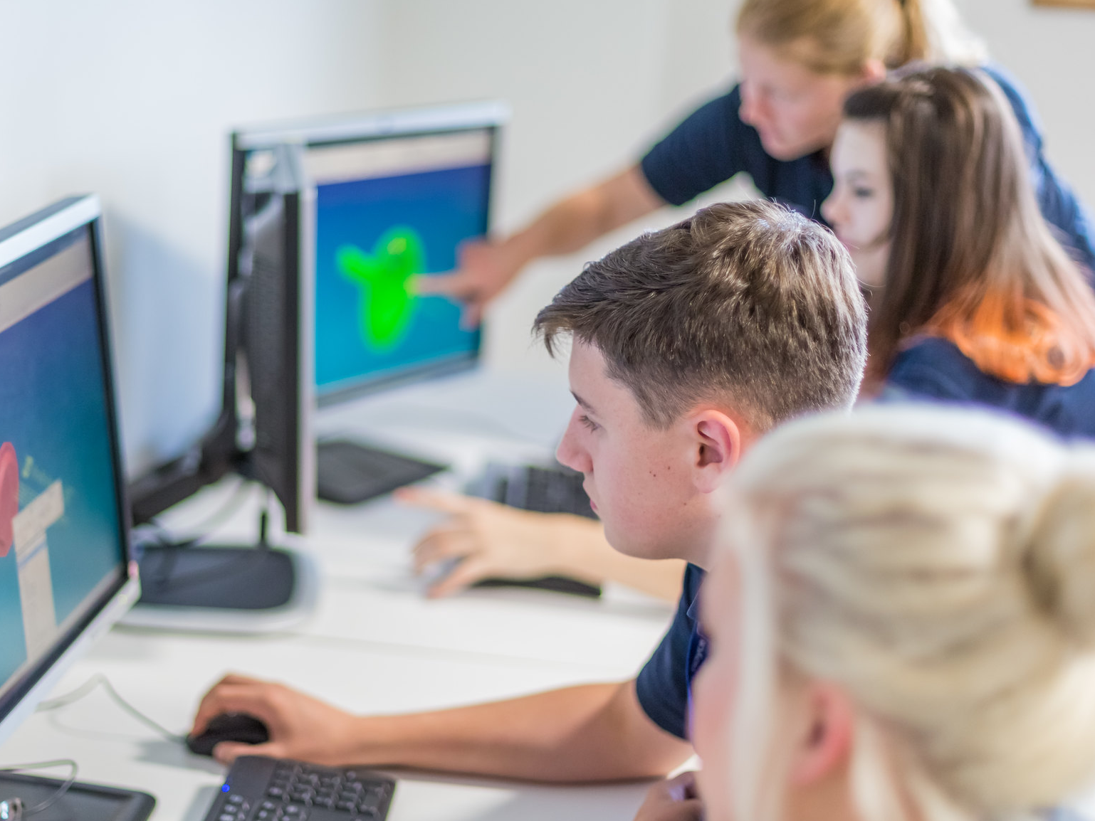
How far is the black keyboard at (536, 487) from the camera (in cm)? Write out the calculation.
Edge pixels: (477, 488), (590, 503)
True size ≈ 15.6 cm
Size in pixels = √((590 − 477)² + (503 − 488)²) = 114 px
Focal length ≈ 1210 px
Distance from the camera = focal length × true size ÷ size in pixels = 1210 × 15.6 ÷ 114 = 165.6 cm
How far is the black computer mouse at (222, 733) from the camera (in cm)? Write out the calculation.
Edge pixels: (186, 745), (265, 725)
True size ≈ 7.4 cm
Size in pixels = √((265 − 186)² + (745 − 725)²) = 81 px
Distance from the camera = focal length × true size ÷ size in pixels = 1210 × 7.4 ÷ 81 = 110.5 cm
